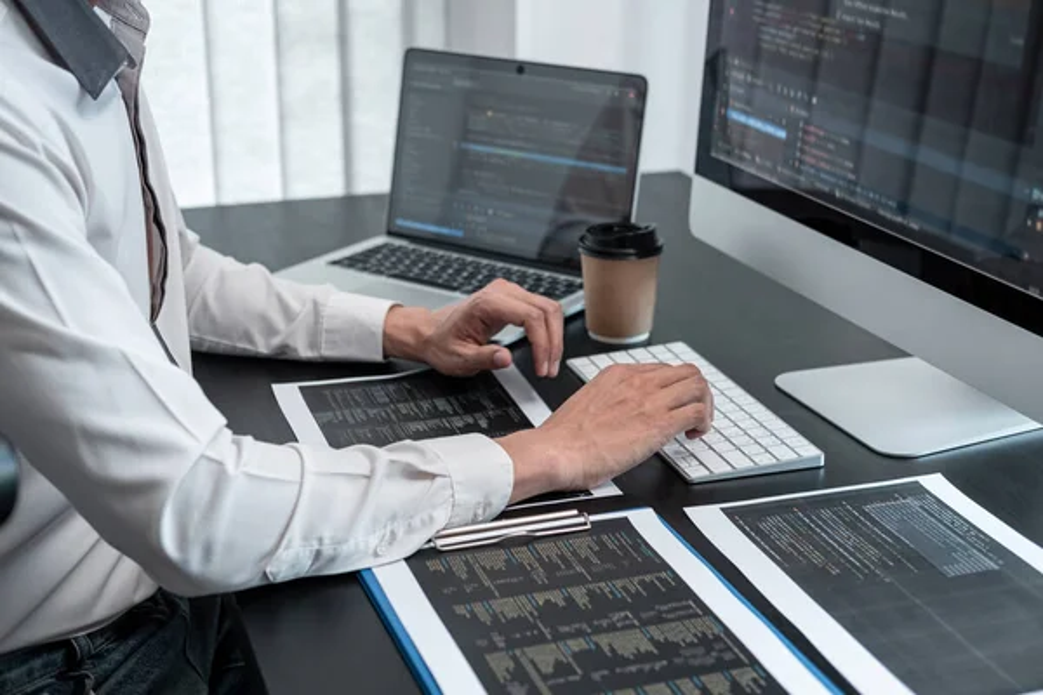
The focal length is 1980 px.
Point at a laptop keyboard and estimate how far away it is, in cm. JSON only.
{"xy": [452, 270], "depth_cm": 211.6}
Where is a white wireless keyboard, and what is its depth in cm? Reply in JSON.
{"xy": [730, 423], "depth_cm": 175.4}
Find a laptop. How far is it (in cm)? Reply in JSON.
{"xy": [494, 181], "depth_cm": 215.0}
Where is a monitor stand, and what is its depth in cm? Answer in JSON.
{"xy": [904, 407], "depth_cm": 180.9}
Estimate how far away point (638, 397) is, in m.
1.700
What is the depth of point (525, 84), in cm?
213.8
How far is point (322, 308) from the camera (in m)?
1.935
